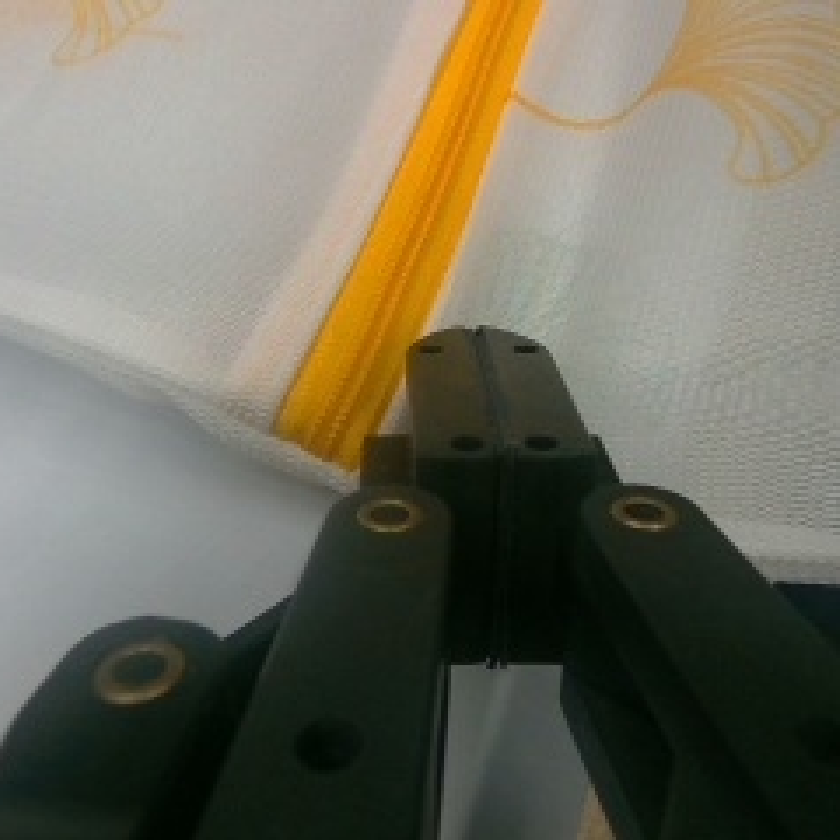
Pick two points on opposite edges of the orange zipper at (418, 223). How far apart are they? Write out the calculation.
True span ≈ 1.3 cm
Opposite edges: (382, 207), (455, 241)
Span in the image = √((455 - 382)² + (241 - 207)²) = 81 px
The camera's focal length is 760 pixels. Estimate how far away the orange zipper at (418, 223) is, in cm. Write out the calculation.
Depth = focal length × true span / span in the image = 760 × 1.3 / 81 = 12.2 cm
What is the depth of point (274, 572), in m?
0.103
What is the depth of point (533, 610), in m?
0.081
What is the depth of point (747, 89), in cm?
13.0
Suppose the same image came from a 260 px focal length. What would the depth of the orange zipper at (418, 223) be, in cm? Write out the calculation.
Depth = focal length × true span / span in the image = 260 × 1.3 / 81 = 4.2 cm
